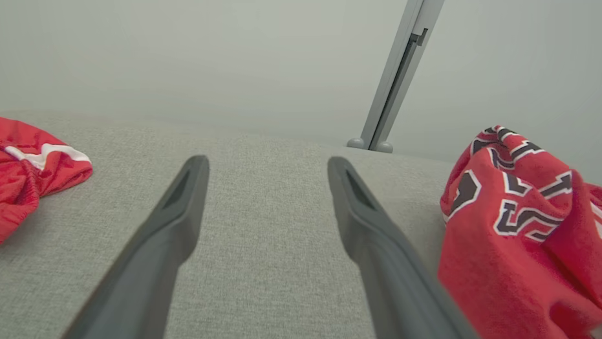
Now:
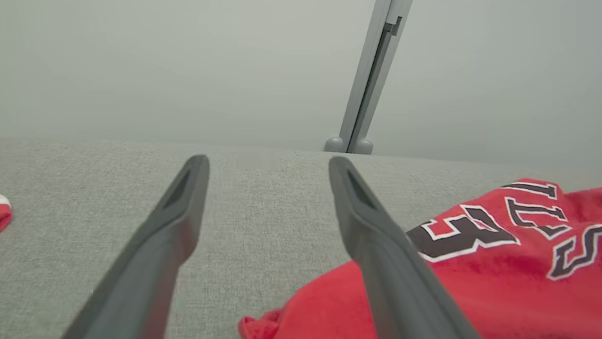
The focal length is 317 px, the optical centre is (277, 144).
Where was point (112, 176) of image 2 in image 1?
[166, 149]
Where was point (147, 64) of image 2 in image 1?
[191, 59]
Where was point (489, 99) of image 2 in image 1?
[509, 111]
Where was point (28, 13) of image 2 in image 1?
[93, 8]
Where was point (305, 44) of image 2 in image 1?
[335, 48]
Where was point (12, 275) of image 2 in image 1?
[97, 211]
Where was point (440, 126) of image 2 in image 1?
[459, 134]
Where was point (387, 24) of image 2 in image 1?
[413, 34]
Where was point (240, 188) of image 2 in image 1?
[271, 167]
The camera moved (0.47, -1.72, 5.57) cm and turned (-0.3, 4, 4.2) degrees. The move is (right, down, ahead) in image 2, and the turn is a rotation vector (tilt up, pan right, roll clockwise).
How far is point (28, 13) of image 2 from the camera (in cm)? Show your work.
Same point in image 1: (93, 8)
Lens distortion: too large to triangulate
Depth ≈ 52.8 cm
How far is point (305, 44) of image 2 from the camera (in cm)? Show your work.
Same point in image 1: (335, 48)
Lens distortion: small
With the camera's turn undone = (335, 48) rotated by (0.3, -4, -4.2) degrees = (305, 44)
Shift in x = 305 - 305 = 0 px, too small to triangulate
Depth ≈ 59.9 cm
